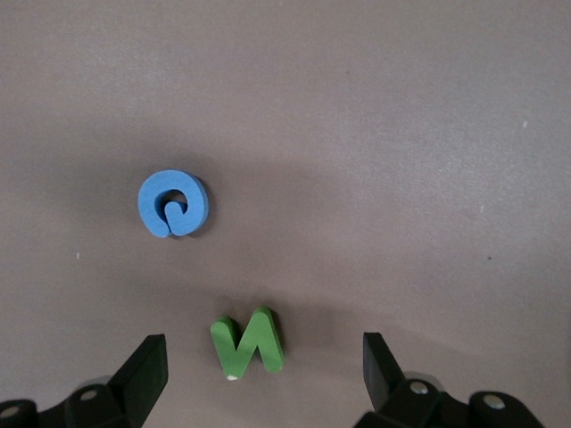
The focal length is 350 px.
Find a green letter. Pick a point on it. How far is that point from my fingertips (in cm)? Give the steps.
Where the fingertips would meet: pixel (264, 341), depth: about 16.4 cm
Green letter: pixel (260, 334), depth: about 16.7 cm
Ahead = object depth - fingertip depth = 16.7 - 16.4 = 0.3 cm
Right of the fingertips: about -0.2 cm
Down from the fingertips: about -0.2 cm
Straight-line distance = sqrt(ahead^2 + right^2 + down^2) = sqrt(0.3^2 + (-0.2)^2 + (-0.2)^2) = 0.4 cm
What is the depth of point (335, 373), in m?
0.175
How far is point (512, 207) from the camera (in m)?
0.161
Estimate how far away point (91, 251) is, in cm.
17.3
